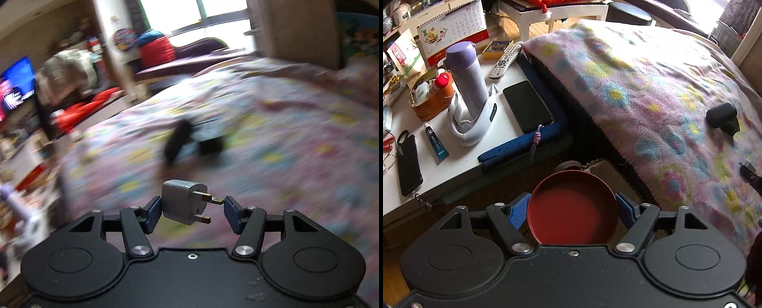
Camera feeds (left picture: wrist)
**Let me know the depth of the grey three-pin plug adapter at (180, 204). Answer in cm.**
I'd estimate 13 cm.

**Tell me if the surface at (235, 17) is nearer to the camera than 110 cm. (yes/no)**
No

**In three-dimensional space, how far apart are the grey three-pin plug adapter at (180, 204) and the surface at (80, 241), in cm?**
Approximately 8 cm.

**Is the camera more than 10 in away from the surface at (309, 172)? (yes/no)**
No

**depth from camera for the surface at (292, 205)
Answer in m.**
Looks like 0.17 m.

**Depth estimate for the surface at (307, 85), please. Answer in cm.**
41 cm from the camera.

